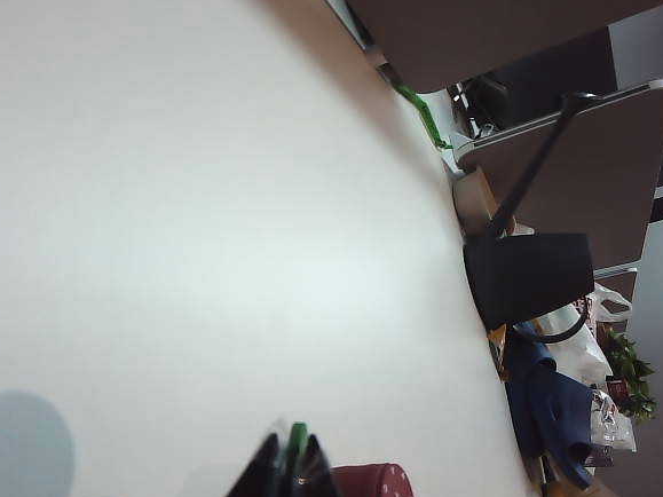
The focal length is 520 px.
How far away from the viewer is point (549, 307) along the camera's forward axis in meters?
0.781

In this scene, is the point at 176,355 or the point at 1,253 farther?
the point at 176,355

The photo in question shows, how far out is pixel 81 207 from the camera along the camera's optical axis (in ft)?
0.612

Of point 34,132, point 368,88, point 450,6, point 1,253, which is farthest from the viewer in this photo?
point 368,88

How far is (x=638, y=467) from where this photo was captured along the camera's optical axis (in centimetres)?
267.2

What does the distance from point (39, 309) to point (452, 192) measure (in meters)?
0.782

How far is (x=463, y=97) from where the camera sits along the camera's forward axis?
4.207 ft

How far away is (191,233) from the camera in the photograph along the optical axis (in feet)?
0.775

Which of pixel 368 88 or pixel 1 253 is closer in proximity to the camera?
pixel 1 253

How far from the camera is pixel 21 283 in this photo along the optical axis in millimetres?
159

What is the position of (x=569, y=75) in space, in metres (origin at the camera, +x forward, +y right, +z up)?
(1.103, 0.507, 0.369)

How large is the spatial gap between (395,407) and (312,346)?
12.5 centimetres

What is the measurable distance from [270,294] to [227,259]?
37 mm

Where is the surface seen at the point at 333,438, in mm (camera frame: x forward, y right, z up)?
(300, 1, -109)

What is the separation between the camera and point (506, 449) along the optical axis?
715 millimetres

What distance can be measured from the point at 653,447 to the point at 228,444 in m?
3.077

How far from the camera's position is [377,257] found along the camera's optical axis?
0.452m

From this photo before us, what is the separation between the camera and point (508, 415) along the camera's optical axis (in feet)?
2.622

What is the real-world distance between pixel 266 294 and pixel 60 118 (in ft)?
0.427

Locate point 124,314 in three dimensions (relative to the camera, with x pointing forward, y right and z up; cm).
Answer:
(19.0, -7.5, -2.4)

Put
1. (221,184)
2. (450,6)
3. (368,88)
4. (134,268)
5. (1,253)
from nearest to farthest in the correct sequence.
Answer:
(1,253) → (134,268) → (221,184) → (450,6) → (368,88)

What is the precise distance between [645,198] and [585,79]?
289 millimetres
